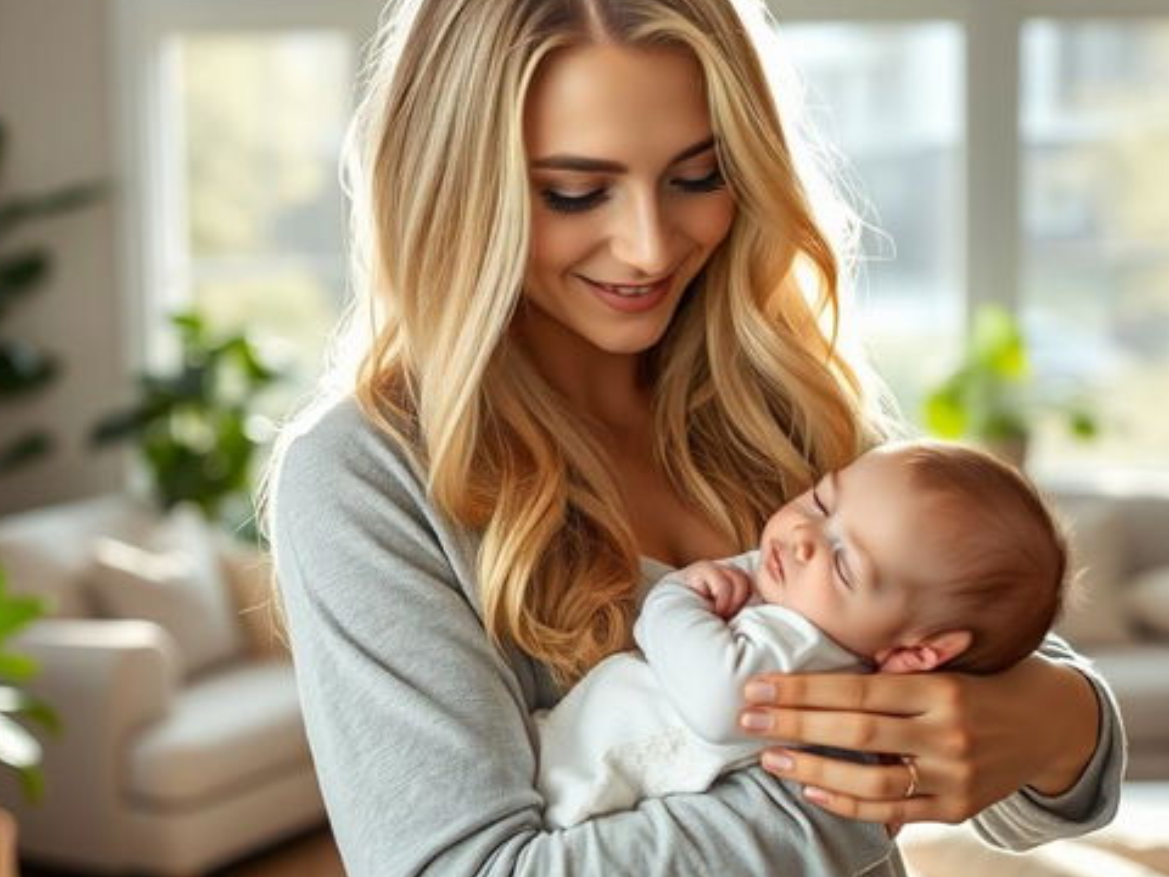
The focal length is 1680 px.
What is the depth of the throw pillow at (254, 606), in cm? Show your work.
Endpoints: (240, 542), (269, 659)
Physical size ≈ 36.6 cm
Apparent size = sqrt((269 - 240)^2 + (659 - 542)^2) = 121 px
Distance = focal length * physical size / apparent size = 1680 * 36.6 / 121 = 508.2 cm
